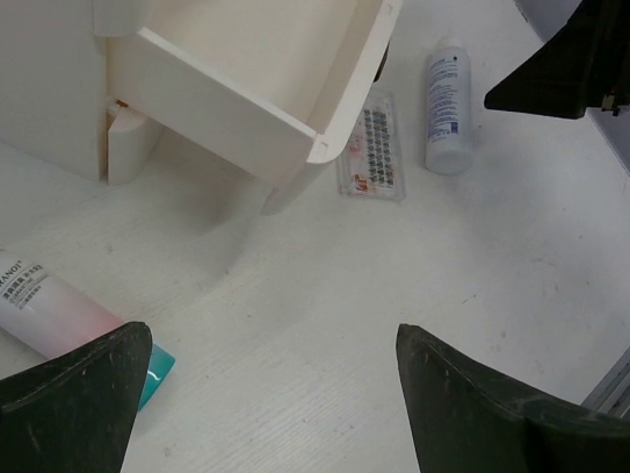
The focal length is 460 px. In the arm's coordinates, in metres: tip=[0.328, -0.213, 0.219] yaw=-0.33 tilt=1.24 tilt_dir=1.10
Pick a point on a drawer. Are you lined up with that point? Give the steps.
Drawer: pixel (262, 70)
Spot straight below the gripper: (179, 390)
Error right in the picture: about 0.026 m
Error up in the picture: about 0.209 m
Picture right, in the arm's axes = (cos(yaw), sin(yaw)) = (cos(-0.33), sin(-0.33)) = (0.946, -0.324)
Picture up, in the arm's axes = (-sin(yaw), cos(yaw)) = (0.324, 0.946)
Move = error right * picture right + error up * picture up = 0.026 * (0.946, -0.324) + 0.209 * (0.324, 0.946) = (0.092, 0.189) m
Target = tip + move = (0.328, -0.213) + (0.092, 0.189) = (0.420, -0.024) m
Length of the move = sqrt(0.092^2 + 0.189^2) = 0.210 m
Lined up (within 0.02 m)? 0.210 >= 0.02, so no
